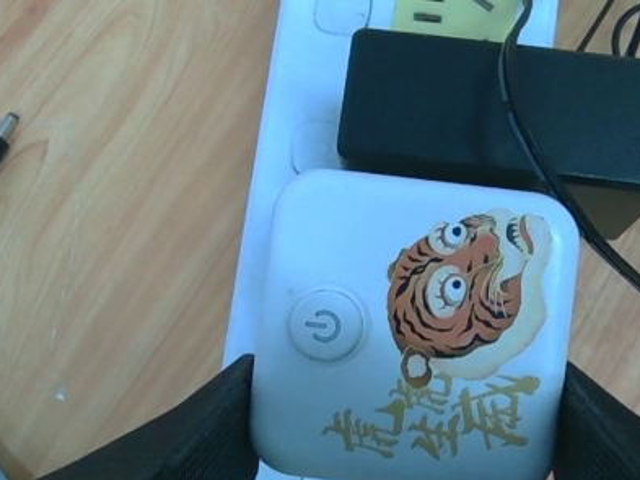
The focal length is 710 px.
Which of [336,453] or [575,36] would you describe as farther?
[575,36]

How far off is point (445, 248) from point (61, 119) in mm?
163

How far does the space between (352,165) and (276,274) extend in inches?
1.32

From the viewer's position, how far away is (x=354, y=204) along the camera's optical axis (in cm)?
12.5

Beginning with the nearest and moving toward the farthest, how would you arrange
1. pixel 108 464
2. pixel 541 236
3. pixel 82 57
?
1. pixel 108 464
2. pixel 541 236
3. pixel 82 57

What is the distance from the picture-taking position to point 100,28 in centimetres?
24.4

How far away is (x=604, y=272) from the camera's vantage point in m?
0.208

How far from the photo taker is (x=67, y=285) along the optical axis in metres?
0.231

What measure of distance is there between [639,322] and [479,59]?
0.108 m

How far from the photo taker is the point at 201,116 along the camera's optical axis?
23.4 centimetres

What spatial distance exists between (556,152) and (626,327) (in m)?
0.091

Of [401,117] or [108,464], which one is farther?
[401,117]

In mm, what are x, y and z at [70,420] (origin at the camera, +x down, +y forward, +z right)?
(56, 223, -75)

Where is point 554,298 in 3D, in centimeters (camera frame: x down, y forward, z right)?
(1.0, 11.9, 4.1)

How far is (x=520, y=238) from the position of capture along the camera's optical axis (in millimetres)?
121

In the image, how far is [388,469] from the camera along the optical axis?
0.121 m

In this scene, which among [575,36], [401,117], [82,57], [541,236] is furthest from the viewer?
[82,57]

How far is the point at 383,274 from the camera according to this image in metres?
0.123

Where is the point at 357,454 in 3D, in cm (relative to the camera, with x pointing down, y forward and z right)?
(3.8, 12.2, 0.7)

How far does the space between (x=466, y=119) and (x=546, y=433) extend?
0.063 m

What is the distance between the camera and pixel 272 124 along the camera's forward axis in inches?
7.59

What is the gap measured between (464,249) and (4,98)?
0.599 feet
